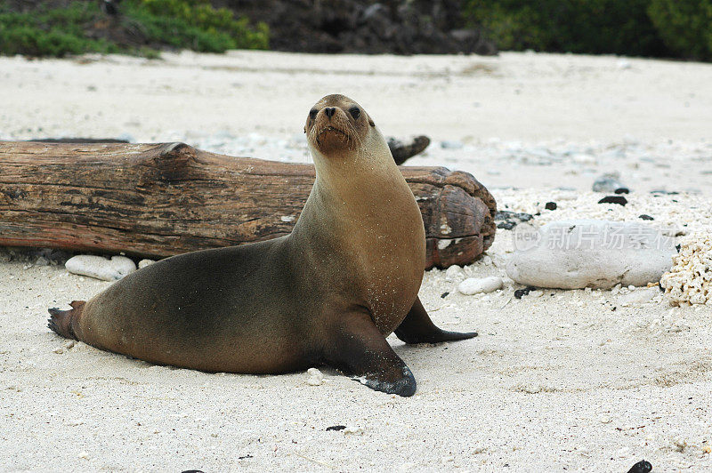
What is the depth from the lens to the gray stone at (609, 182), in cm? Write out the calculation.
Edges: (591, 187), (627, 188)
Actual span across the line of sight ≈ 33.4 cm
Span in pixels = √((627 - 591)² + (188 - 187)²) = 36 px
Focal length ≈ 1610 px
Distance = focal length · actual span / span in pixels = 1610 · 33.4 / 36 = 1493.7 cm
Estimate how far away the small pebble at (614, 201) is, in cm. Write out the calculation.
Edges: (599, 199), (627, 202)
Actual span across the line of sight ≈ 22.8 cm
Span in pixels = √((627 - 599)² + (202 - 199)²) = 28 px
Distance = focal length · actual span / span in pixels = 1610 · 22.8 / 28 = 1311.0 cm
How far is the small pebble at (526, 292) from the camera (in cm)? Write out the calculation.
Edges: (513, 296), (535, 288)
Actual span across the line of sight ≈ 14.3 cm
Span in pixels = √((535 - 513)² + (296 - 288)²) = 23 px
Distance = focal length · actual span / span in pixels = 1610 · 14.3 / 23 = 1001.0 cm
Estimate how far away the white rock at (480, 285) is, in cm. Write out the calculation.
Edges: (457, 288), (503, 282)
Actual span across the line of sight ≈ 30.2 cm
Span in pixels = √((503 - 457)² + (288 - 282)²) = 46 px
Distance = focal length · actual span / span in pixels = 1610 · 30.2 / 46 = 1057.0 cm
